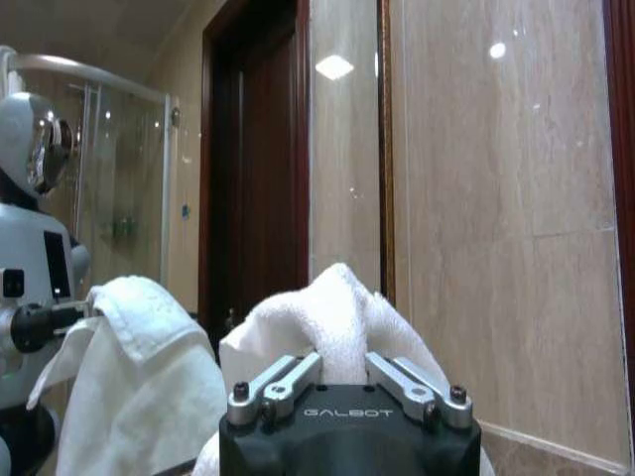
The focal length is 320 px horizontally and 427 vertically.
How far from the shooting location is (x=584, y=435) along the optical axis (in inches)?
22.09

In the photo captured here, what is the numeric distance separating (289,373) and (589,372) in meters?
0.643

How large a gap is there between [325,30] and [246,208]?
2.421 feet

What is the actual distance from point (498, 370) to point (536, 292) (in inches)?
5.58

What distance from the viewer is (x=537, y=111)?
64.2 cm

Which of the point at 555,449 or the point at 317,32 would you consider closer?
the point at 555,449

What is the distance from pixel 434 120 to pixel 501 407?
50.8 centimetres

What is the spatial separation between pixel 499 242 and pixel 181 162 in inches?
66.89

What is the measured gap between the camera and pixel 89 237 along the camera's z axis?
5.833 feet

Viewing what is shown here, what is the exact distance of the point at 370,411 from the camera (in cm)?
13.3

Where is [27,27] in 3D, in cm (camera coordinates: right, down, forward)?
(-179.2, -98.0, 195.8)

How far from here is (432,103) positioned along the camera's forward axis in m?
0.806

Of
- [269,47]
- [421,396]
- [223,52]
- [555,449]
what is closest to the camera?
[421,396]

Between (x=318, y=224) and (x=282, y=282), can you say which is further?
(x=282, y=282)

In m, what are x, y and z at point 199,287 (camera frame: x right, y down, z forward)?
(-0.598, 0.164, 1.578)

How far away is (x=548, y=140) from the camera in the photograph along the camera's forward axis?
2.057 feet

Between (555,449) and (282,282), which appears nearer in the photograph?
(555,449)

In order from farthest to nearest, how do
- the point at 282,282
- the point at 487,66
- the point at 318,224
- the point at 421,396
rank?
the point at 282,282
the point at 318,224
the point at 487,66
the point at 421,396

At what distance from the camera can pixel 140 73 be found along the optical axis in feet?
7.720

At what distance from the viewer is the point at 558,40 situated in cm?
62.6

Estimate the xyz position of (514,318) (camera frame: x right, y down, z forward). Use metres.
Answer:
(0.388, 0.116, 0.650)

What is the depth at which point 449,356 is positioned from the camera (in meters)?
0.737

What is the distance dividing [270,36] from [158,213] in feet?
3.427
